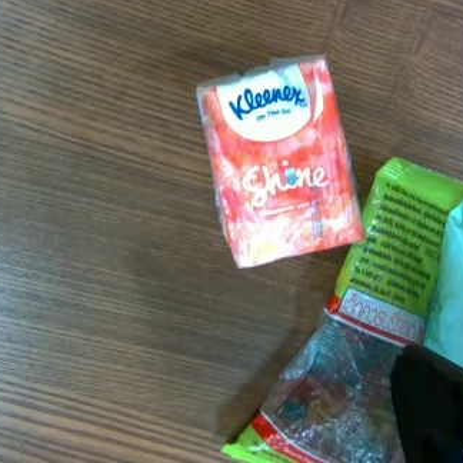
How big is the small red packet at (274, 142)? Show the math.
Actual size ≈ 7.4 cm
Endpoints: (257, 69), (300, 253)
Size in the image = √((300 − 257)² + (253 − 69)²) = 189 px
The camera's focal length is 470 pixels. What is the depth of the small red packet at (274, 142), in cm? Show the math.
Depth = focal length × actual size / size in the image = 470 × 7.4 / 189 = 18.4 cm
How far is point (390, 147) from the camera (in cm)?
21.1
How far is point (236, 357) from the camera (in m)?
0.23
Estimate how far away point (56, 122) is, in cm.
20.4
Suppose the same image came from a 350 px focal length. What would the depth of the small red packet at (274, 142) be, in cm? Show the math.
Depth = focal length × actual size / size in the image = 350 × 7.4 / 189 = 13.7 cm
